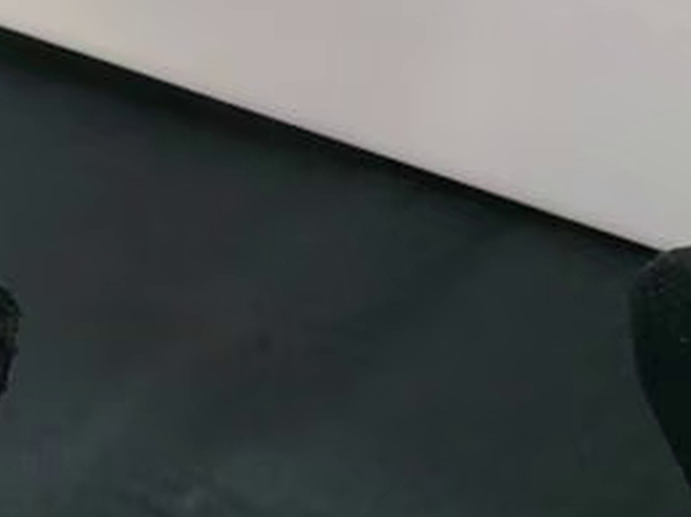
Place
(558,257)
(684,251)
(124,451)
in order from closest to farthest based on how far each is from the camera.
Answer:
(684,251) → (124,451) → (558,257)

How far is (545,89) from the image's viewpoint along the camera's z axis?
228 millimetres

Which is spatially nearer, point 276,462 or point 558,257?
point 276,462

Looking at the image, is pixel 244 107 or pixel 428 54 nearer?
pixel 428 54

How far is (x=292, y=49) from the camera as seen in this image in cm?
24.7

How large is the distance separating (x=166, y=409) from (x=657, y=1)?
0.124 m

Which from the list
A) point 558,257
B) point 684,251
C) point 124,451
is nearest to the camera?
point 684,251

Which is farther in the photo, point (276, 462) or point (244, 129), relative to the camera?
point (244, 129)

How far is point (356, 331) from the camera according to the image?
24.0cm

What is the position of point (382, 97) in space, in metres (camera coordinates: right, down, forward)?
(0.008, -0.037, 0.245)

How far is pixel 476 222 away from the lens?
0.266 meters

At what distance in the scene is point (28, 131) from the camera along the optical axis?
0.281 metres

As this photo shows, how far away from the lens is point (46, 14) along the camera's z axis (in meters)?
0.273

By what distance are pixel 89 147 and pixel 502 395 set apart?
124 millimetres

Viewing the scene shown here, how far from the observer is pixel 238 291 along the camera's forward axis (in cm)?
24.6

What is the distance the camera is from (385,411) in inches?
8.86

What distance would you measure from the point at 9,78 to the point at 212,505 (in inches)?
5.93

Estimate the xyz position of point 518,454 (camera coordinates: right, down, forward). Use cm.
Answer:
(3.3, 3.8, 21.9)

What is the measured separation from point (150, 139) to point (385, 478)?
11.6cm

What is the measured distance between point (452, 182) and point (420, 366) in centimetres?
6.1

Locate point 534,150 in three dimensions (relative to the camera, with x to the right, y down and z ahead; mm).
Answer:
(40, -24, 238)

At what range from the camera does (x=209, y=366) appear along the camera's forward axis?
0.231 metres
